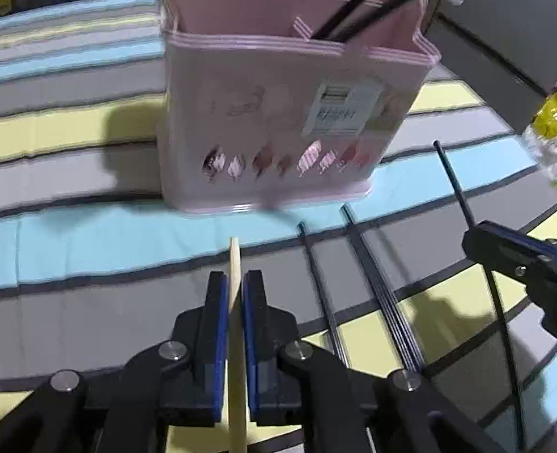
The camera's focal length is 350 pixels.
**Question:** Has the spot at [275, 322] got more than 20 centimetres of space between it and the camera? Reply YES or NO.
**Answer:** NO

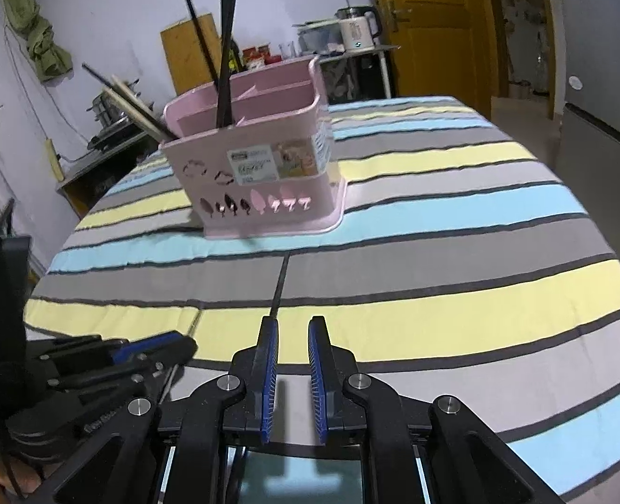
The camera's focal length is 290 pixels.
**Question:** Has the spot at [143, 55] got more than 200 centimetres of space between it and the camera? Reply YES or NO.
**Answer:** NO

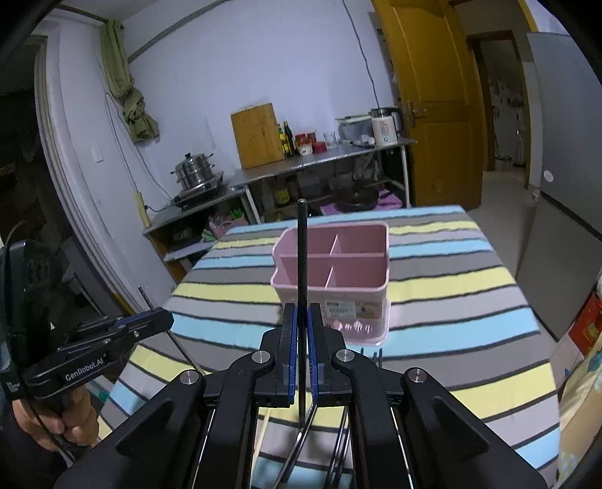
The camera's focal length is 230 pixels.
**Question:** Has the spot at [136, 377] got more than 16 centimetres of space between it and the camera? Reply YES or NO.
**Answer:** YES

